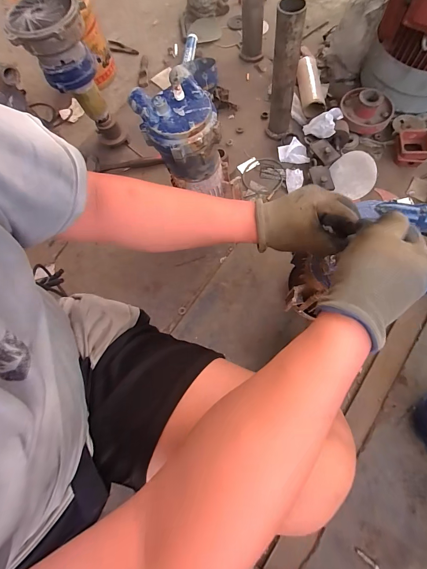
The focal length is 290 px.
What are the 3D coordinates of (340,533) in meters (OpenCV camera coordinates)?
(0.315, 0.587, 0.817)

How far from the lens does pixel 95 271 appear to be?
1.01 meters

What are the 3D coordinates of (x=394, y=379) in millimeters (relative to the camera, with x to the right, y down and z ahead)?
(516, 250, 859)

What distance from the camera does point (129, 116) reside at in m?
1.14

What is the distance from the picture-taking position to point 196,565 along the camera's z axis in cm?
23.1

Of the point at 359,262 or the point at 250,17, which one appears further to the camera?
the point at 250,17

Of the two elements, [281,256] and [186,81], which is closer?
[186,81]

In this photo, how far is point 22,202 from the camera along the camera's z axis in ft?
0.91

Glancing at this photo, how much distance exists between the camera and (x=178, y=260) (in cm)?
99.9

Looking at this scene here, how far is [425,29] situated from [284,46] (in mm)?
393

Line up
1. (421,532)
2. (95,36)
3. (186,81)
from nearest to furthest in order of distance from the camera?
(186,81) → (421,532) → (95,36)

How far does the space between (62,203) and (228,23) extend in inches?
61.19

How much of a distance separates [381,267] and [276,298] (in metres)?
0.65

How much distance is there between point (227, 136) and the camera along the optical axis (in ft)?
3.65

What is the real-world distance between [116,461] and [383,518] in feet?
2.40

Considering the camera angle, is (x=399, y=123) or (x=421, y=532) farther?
(x=399, y=123)

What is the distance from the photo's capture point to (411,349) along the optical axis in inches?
33.65

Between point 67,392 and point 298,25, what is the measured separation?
3.025ft

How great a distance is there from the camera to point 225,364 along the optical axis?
0.42 m

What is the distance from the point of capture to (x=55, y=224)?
1.111 ft

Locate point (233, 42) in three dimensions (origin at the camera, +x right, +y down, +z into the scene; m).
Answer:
(0.096, -1.151, 1.195)

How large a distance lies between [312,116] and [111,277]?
3.105 ft

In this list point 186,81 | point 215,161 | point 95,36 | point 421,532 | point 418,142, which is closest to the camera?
point 186,81
